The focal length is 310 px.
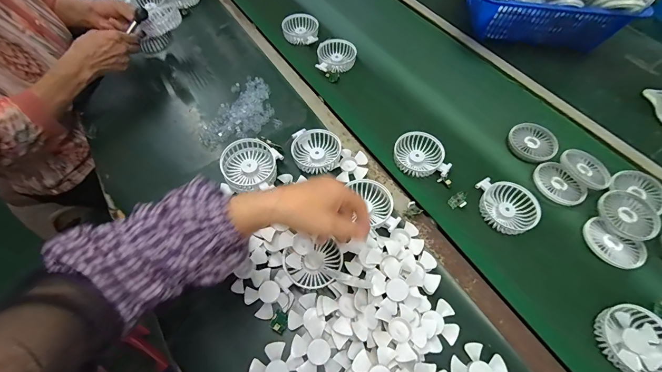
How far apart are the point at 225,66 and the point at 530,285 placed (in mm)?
769

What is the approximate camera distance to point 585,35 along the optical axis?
750 mm

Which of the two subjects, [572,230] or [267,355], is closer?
[267,355]

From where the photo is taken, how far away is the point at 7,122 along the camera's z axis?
0.520 metres

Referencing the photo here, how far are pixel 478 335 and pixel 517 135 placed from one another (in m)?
0.408

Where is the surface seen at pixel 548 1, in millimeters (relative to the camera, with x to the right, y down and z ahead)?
(494, -419, 702)

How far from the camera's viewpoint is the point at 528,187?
1.808 feet

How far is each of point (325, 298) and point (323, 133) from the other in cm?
30.4

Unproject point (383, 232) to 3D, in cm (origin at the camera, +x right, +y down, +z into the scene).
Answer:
(8.5, 7.5, 50.4)

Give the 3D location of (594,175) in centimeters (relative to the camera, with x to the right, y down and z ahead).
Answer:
(48.5, -1.9, 57.0)

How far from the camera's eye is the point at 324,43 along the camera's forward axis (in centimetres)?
74.9

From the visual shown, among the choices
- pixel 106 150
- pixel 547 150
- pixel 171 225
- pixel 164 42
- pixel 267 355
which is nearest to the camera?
pixel 171 225

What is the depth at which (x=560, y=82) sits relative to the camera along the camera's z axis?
731 mm

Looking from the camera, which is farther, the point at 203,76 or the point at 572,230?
the point at 203,76

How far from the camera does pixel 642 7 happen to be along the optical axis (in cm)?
68.6

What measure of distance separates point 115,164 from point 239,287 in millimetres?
500

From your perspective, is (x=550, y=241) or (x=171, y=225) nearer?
(x=171, y=225)

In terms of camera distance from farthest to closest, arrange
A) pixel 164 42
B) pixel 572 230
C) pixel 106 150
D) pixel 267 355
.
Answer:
pixel 164 42 > pixel 106 150 > pixel 572 230 > pixel 267 355

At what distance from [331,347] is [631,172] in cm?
62.9

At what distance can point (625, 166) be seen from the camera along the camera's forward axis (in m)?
0.585

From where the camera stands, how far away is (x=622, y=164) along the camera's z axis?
1.926 ft

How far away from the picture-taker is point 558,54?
80.0cm

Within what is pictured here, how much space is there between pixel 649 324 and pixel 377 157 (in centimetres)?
46.3
